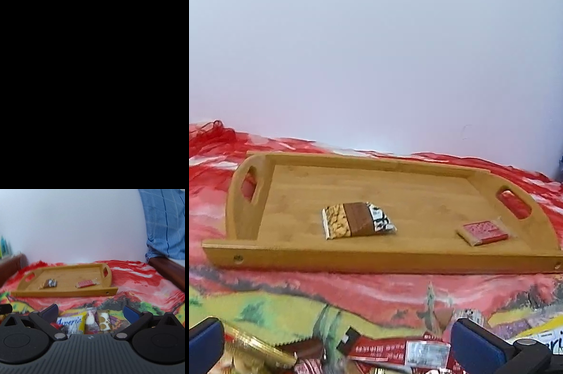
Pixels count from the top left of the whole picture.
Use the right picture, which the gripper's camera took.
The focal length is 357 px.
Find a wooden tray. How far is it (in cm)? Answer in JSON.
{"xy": [390, 258], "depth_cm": 30.5}
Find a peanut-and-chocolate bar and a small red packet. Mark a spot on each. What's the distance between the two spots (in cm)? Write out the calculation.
Peanut-and-chocolate bar: pixel (358, 221), depth ≈ 35.4 cm
Small red packet: pixel (483, 231), depth ≈ 37.2 cm
Difference across the image ≈ 14.1 cm
Depth difference = 37.2 - 35.4 = 1.8 cm
Straight-line distance = sqrt(difference across the image^2 + depth difference^2) = sqrt(14.1^2 + 1.8^2) = 14.2 cm
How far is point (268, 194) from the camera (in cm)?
41.9
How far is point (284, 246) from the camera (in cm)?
29.2
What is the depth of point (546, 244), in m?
0.351
